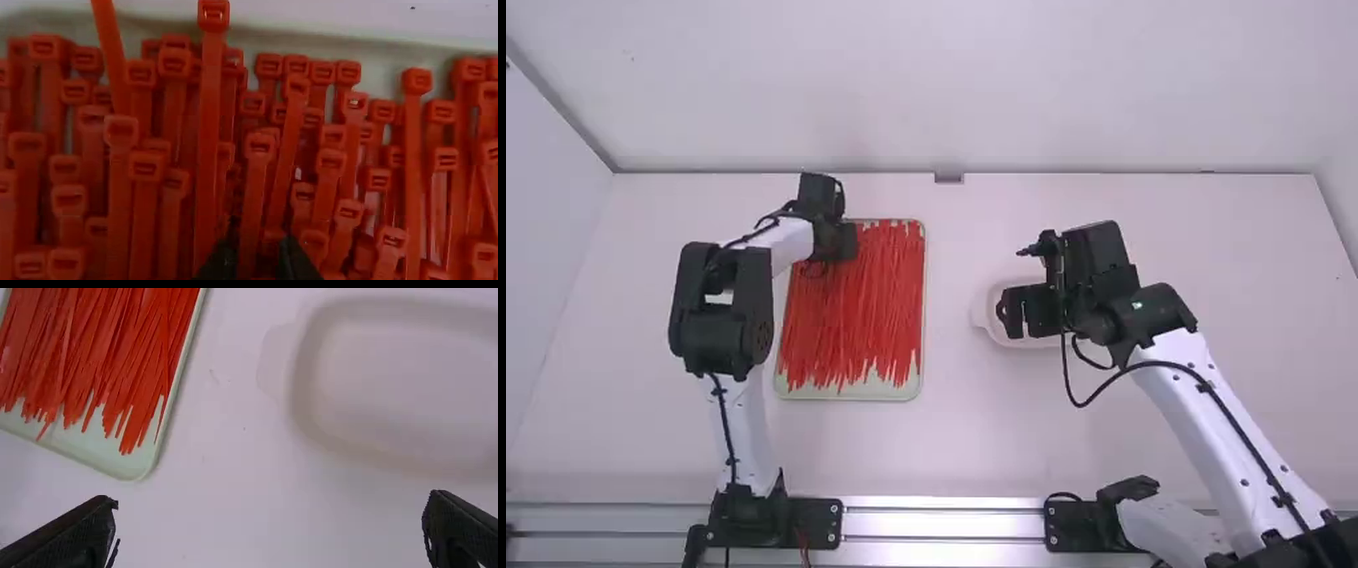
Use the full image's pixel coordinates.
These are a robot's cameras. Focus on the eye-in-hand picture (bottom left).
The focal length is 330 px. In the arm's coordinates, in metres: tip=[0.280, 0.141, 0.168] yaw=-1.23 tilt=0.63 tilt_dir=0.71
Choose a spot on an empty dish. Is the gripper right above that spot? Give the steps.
Empty dish: at (401, 389)
Spot straight below the gripper: (331, 459)
Gap right in the image ≈ 0.061 m
Gap up in the image ≈ 0.059 m
Image right, in the arm's axes = (cos(yaw), sin(yaw)) = (cos(-1.23), sin(-1.23)) = (0.334, -0.942)
Image up, in the arm's axes = (-sin(yaw), cos(yaw)) = (0.942, 0.334)
Move = gap right × image right + gap up × image up = 0.061 × (0.334, -0.942) + 0.059 × (0.942, 0.334) = (0.076, -0.038) m
Goal = tip + move = (0.280, 0.141) + (0.076, -0.038) = (0.356, 0.103) m
Length of the move = √(0.076² + (-0.038)²) = 0.085 m
Lined up (within 0.02 m)? 0.085 ≥ 0.02, so no
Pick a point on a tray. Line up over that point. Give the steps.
Tray: at (125, 458)
Spot straight below the gripper: (331, 459)
Gap right in the image ≈ -0.211 m
Gap up in the image ≈ -0.002 m
Image right, in the arm's axes = (cos(yaw), sin(yaw)) = (cos(-1.23), sin(-1.23)) = (0.334, -0.942)
Image up, in the arm's axes = (-sin(yaw), cos(yaw)) = (0.942, 0.334)
Move = gap right × image right + gap up × image up = -0.211 × (0.334, -0.942) + (-0.002) × (0.942, 0.334) = (-0.072, 0.198) m
Goal = tip + move = (0.280, 0.141) + (-0.072, 0.198) = (0.208, 0.339) m
Length of the move = √((-0.072)² + 0.198²) = 0.211 m
Lined up to begin with (within 0.02 m)? 0.211 ≥ 0.02, so no
